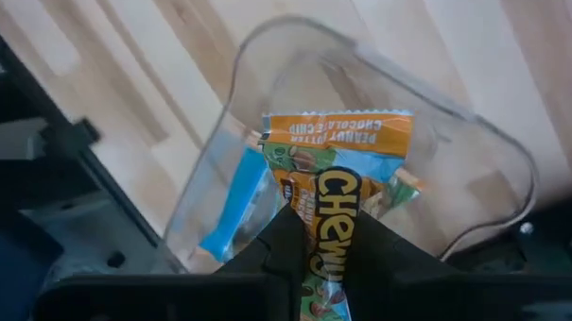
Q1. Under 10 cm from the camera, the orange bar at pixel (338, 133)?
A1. Yes

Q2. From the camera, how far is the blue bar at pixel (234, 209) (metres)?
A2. 0.280 m

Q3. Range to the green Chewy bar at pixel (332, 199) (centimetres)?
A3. 8.1 cm

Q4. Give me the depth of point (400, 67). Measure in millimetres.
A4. 245 mm

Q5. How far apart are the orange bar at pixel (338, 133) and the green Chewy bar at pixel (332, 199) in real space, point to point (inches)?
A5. 0.7 in

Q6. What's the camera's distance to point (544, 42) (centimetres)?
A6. 22.5 cm

